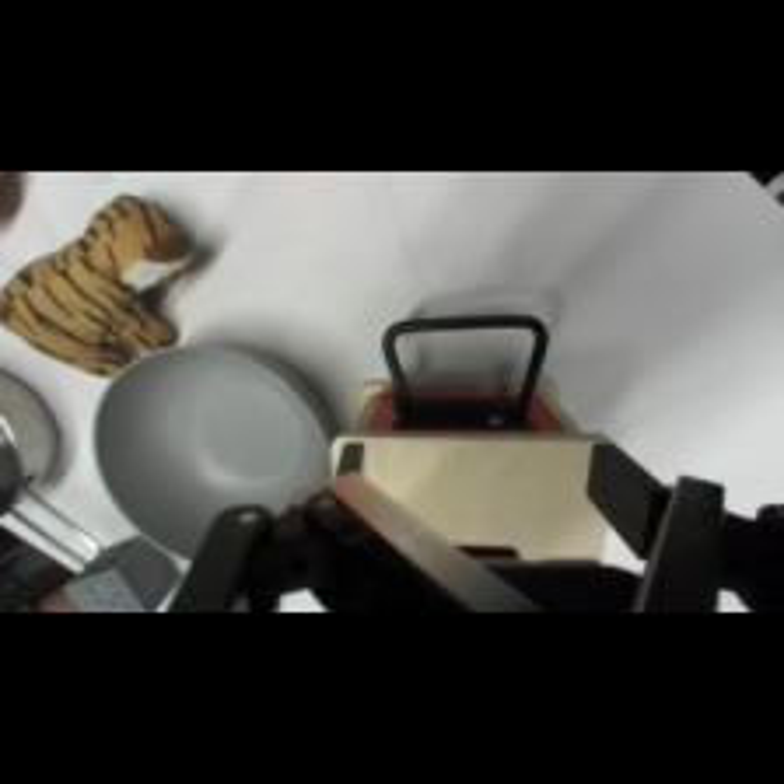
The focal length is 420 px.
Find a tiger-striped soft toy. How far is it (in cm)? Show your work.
Position in the image: (89, 288)
Endpoints: (42, 348), (190, 236)
Size in pixels = sqrt((190 - 42)^2 + (348 - 236)^2) = 186 px
Real size: about 12.1 cm
Distance = focal length * real size / size in pixels = 420 * 12.1 / 186 = 27.3 cm
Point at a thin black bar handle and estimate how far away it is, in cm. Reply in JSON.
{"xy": [463, 358], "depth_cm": 32.1}
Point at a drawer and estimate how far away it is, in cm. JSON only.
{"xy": [470, 474], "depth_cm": 22.9}
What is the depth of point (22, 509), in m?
0.396
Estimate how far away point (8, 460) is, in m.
0.353
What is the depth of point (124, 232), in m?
0.258
